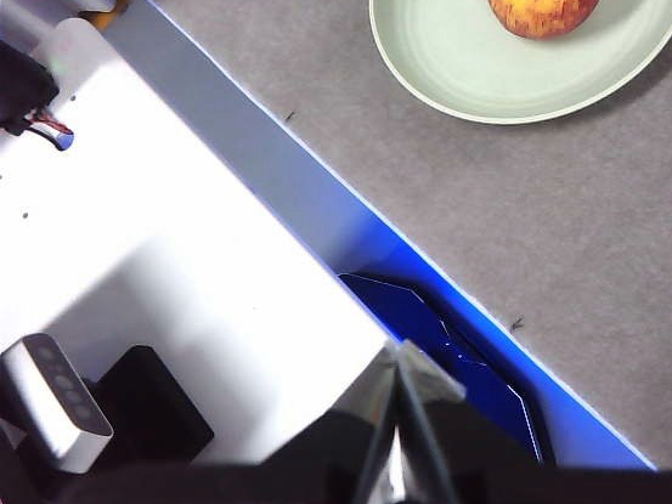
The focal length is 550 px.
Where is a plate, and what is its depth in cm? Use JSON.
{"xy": [441, 39], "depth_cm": 37.6}
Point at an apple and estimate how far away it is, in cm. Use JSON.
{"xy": [538, 0], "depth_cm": 30.5}
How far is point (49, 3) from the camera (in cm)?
139.2
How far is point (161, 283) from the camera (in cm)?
40.0
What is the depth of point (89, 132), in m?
0.45
